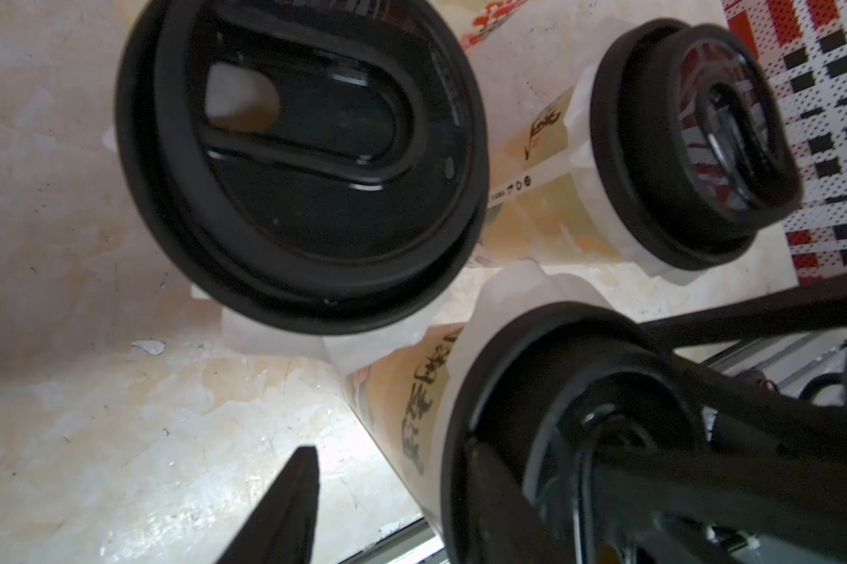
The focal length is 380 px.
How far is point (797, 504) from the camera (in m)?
0.070
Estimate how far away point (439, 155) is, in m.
0.086
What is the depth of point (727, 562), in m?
0.087
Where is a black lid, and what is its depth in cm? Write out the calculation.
Pixel: (318, 219)
Endpoints: (119, 146), (485, 130)
Size in pixels = √((485 − 119)² + (146 − 130)²) = 366 px
Actual size ≈ 7.8 cm
Depth = focal length × actual size ÷ size in pixels = 380 × 7.8 ÷ 366 = 8.1 cm
